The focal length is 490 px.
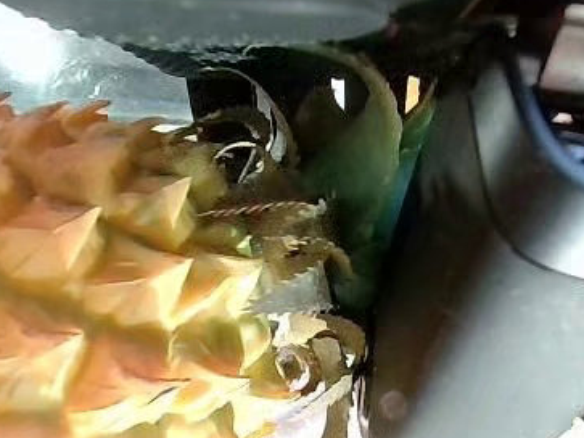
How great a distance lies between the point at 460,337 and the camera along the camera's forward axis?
0.063 meters

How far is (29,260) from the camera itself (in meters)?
0.077

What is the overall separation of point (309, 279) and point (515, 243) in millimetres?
35

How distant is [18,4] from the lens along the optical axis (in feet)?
0.200

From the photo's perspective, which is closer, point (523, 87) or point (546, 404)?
point (523, 87)

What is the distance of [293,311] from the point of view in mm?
79

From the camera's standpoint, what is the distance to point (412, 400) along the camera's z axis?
0.075 metres

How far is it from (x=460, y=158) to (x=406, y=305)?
2.6cm

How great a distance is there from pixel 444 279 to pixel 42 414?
6.3cm

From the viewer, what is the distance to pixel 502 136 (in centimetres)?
4.9

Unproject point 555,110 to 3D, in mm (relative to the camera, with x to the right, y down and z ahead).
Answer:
(29, -12, 50)

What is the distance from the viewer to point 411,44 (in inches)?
2.53

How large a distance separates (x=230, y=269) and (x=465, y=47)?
0.149ft

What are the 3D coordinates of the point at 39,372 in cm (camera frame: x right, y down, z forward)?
(-3.7, 2.3, 7.5)

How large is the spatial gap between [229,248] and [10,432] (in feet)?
0.136

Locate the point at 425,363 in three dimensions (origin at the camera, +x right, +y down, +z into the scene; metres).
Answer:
(0.020, 0.021, 0.070)

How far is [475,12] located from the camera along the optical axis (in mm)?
53

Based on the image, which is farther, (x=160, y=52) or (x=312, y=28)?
(x=160, y=52)

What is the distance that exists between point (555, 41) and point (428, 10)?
0.56 inches

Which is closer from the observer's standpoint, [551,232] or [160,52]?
[551,232]

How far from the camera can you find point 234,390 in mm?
79
